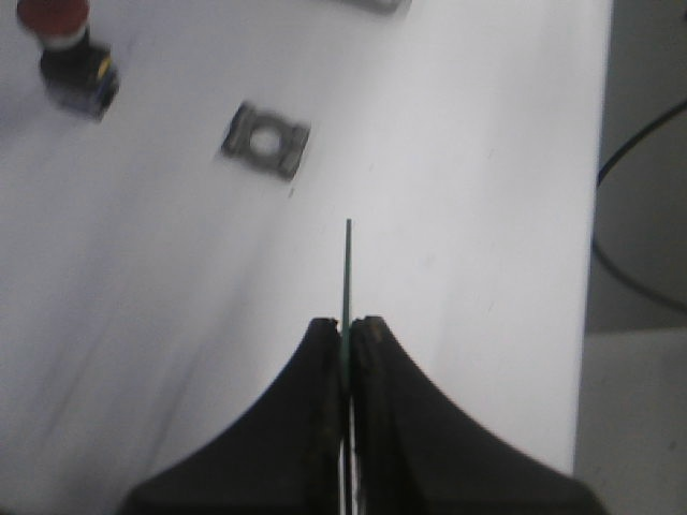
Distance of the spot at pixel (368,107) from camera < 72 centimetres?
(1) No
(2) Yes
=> 2
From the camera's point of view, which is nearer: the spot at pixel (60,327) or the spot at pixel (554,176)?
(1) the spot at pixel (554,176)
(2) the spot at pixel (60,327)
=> 2
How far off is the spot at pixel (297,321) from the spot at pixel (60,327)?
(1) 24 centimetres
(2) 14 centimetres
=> 2
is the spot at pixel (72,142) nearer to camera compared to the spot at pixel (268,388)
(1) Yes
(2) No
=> 2
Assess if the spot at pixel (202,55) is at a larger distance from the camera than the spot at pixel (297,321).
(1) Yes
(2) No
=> 1
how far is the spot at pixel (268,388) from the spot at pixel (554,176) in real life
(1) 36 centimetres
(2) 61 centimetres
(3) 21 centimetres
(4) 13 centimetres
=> 1
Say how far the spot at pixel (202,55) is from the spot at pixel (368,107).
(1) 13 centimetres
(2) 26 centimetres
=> 1
